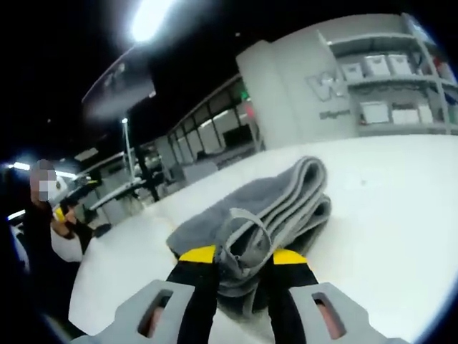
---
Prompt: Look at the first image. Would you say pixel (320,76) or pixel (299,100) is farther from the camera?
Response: pixel (299,100)

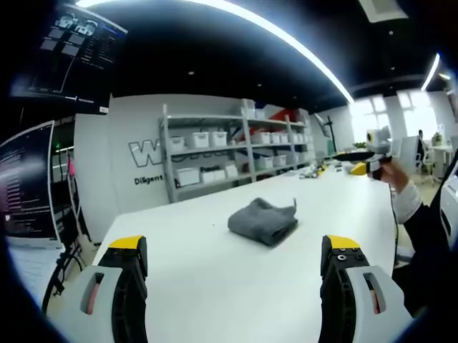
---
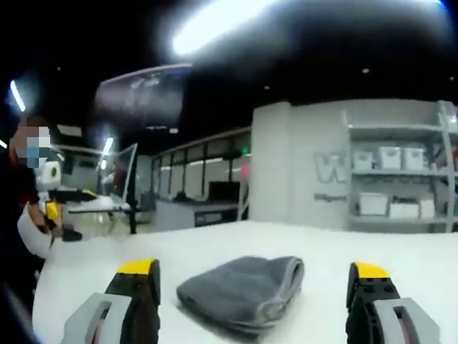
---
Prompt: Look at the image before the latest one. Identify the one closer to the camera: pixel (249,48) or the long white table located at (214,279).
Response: the long white table located at (214,279)

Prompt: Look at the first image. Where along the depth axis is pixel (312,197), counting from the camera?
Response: 0.13 meters

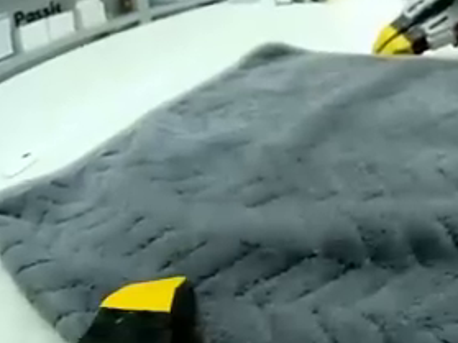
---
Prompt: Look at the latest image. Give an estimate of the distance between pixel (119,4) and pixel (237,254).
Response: 3.12 meters

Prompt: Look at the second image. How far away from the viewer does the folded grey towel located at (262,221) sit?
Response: 0.40 meters

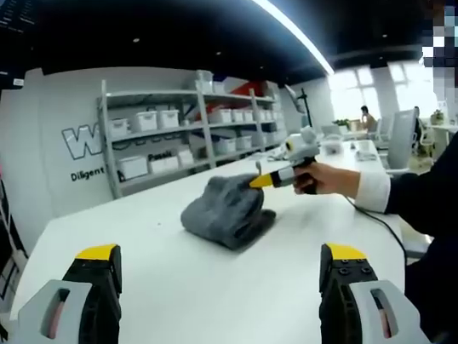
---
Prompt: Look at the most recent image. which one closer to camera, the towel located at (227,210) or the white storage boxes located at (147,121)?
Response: the towel

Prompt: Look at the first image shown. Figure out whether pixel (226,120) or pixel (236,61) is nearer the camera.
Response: pixel (236,61)

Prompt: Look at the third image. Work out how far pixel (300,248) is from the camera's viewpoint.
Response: 0.55 meters

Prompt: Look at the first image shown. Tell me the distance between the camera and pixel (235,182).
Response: 0.53 meters

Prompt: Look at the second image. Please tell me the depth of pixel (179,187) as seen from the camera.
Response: 2.36 meters

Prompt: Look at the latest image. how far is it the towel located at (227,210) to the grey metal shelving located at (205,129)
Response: 2.50 meters

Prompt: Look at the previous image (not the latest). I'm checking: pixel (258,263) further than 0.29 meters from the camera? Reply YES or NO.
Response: NO

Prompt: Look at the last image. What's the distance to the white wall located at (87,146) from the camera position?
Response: 1.95 meters

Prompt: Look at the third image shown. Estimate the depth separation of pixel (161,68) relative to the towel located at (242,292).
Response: 0.43 meters

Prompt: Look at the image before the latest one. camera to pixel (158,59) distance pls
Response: 0.54 meters

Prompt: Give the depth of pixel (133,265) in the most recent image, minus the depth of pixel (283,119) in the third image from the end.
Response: -2.39 meters

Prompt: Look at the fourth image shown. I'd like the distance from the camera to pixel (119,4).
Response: 2.72 meters

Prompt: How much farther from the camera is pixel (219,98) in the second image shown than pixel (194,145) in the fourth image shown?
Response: 3.13 meters

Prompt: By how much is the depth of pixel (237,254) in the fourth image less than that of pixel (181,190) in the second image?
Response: 2.09 meters

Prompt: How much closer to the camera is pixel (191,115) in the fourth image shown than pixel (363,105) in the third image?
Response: 1.71 meters

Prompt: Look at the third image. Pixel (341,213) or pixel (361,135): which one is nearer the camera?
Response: pixel (361,135)

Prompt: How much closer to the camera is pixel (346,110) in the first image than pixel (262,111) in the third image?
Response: 1.25 meters

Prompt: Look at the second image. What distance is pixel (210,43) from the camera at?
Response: 1.71 meters

